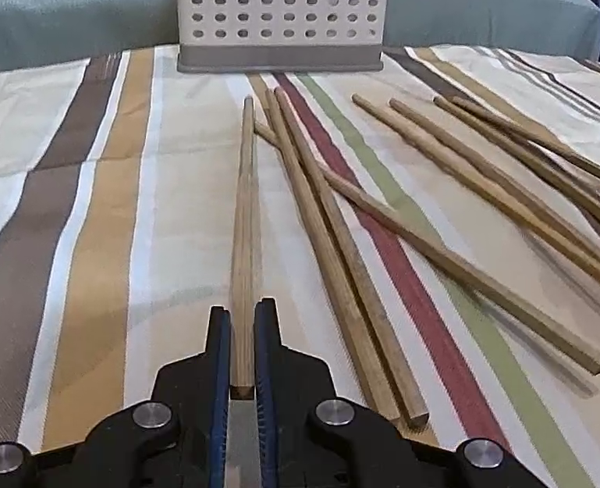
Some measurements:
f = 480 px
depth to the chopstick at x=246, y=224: 20.1 cm
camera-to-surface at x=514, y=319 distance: 17.1 cm
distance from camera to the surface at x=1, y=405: 12.3 cm
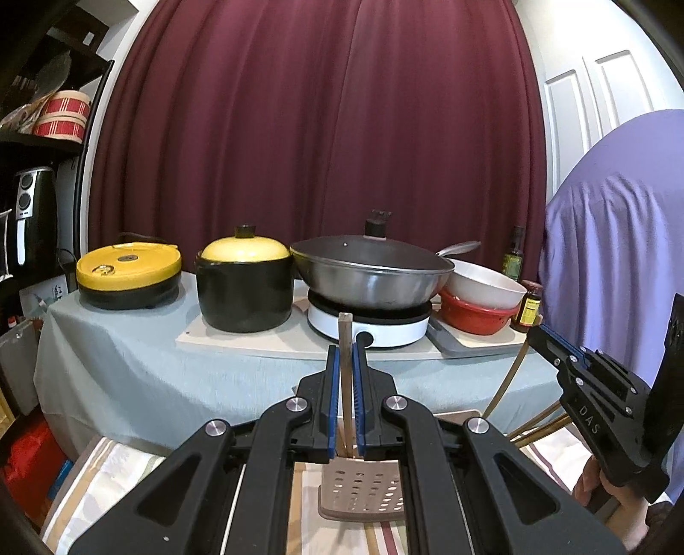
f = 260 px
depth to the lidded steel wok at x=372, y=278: 39.8 cm
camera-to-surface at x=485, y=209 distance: 86.5 cm
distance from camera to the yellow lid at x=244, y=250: 45.7 cm
